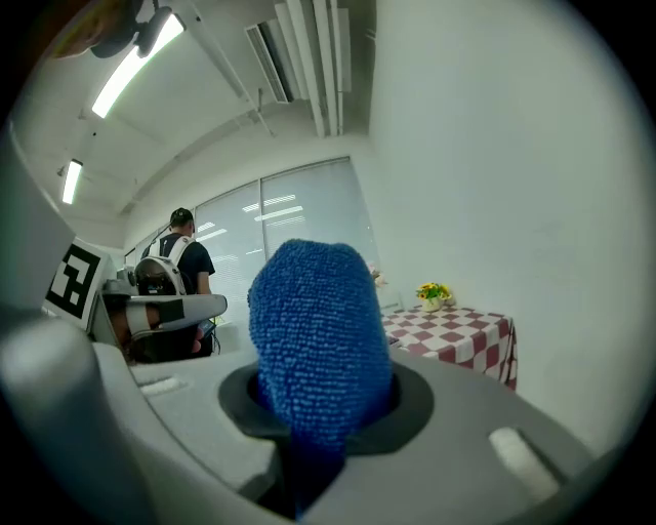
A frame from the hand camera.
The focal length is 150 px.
depth of point [233, 233]
I need it in meters.
=> 1.59 m
Would point [311, 170] be farther from the viewpoint than point [464, 200]? Write 1 for yes and 0 for no.
=> 1
How far into the scene is point [415, 218], counting from the camera? I need it in meters.
=> 1.01 m
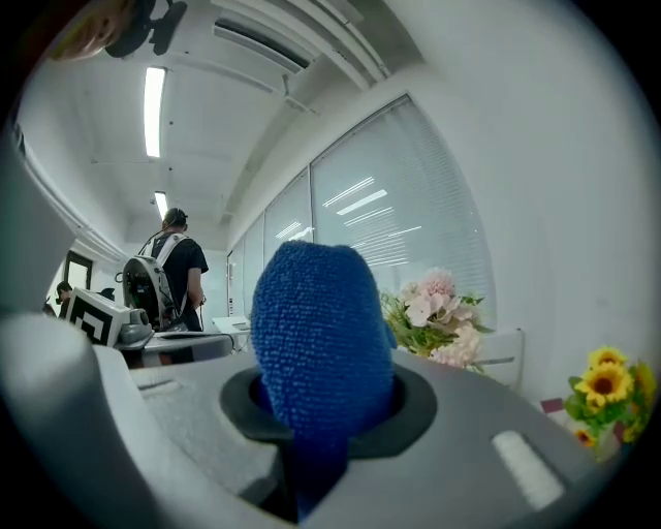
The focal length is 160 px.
depth of point [332, 408]
I need it in meters.
=> 0.05 m
Would point [275, 193] be farther from the viewpoint than point [264, 157]? Write 1 for yes and 0 for no.
=> 0
How far into the scene is point [212, 216], counting from the camera? I need it in meters.
=> 3.47 m
